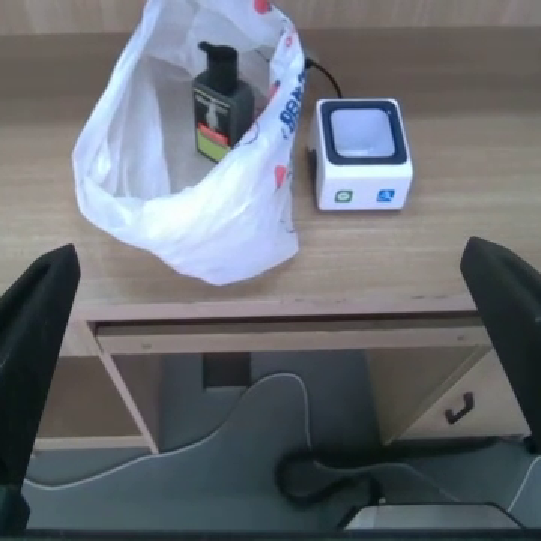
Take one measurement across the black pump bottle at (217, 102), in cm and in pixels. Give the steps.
Real size ≈ 6.8 cm
Endpoints: (193, 102), (254, 102)
Size in pixels = 254 − 193 = 61 px
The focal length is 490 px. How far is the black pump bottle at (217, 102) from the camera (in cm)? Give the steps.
Distance = focal length × real size / size in pixels = 490 × 6.8 / 61 = 54.6 cm
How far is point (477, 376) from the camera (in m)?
0.73
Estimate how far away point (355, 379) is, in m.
1.20
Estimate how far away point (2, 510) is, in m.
0.06
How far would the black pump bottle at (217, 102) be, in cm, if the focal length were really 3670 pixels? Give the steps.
Distance = focal length × real size / size in pixels = 3670 × 6.8 / 61 = 409.1 cm
